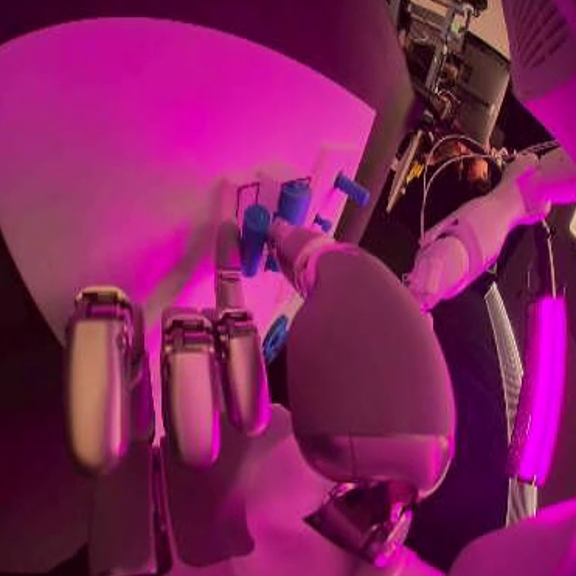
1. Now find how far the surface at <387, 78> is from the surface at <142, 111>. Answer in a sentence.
The straight-line distance between the surface at <142, 111> and the surface at <387, 78> is 355 mm.
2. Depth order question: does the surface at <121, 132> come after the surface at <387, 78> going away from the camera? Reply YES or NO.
NO.
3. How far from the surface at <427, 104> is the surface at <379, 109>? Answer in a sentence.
The Euclidean distance from the surface at <379, 109> to the surface at <427, 104> measures 367 mm.
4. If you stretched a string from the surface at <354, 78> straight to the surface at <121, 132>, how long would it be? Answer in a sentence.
The surface at <121, 132> lies at a distance from the surface at <354, 78> of about 226 mm.
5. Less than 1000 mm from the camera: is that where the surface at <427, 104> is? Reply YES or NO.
YES.
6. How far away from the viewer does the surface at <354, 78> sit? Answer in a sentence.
The distance between the camera and the surface at <354, 78> comes out to 178 mm.
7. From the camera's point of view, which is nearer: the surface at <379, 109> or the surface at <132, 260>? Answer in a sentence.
Between the surface at <132, 260> and the surface at <379, 109>, the nearer to the camera turns out to be the surface at <132, 260>.
